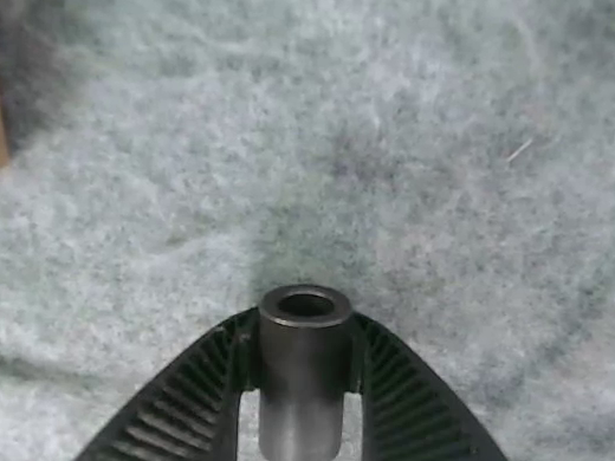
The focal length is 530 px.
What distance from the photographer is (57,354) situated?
13.1 centimetres

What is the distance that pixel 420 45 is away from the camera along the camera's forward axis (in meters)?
0.101

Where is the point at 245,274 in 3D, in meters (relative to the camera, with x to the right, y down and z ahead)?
(-0.014, 0.010, 0.121)

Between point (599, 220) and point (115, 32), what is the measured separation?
10.4 cm

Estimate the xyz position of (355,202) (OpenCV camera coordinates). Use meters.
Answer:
(0.010, -0.006, 0.113)

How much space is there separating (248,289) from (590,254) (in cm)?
7.5

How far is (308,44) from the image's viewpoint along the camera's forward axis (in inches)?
4.05

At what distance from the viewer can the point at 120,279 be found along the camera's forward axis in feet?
0.405

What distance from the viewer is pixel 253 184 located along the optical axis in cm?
11.3

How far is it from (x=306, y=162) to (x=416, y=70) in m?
0.028

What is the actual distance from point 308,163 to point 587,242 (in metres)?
0.062

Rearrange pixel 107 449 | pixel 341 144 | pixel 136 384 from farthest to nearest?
pixel 136 384, pixel 341 144, pixel 107 449

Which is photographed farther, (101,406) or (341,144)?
(101,406)

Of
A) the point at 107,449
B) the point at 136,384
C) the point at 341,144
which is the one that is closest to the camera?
the point at 107,449

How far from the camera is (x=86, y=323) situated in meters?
0.128

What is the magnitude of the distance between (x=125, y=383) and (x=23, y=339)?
0.085 ft

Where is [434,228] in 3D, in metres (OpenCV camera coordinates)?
(0.027, 0.000, 0.113)

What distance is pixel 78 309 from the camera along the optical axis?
127 mm

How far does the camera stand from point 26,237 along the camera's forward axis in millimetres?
122

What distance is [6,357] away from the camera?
5.22 inches

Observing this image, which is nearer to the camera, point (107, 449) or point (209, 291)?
point (107, 449)

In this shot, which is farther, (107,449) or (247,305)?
(247,305)

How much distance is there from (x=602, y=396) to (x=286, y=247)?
0.083 m
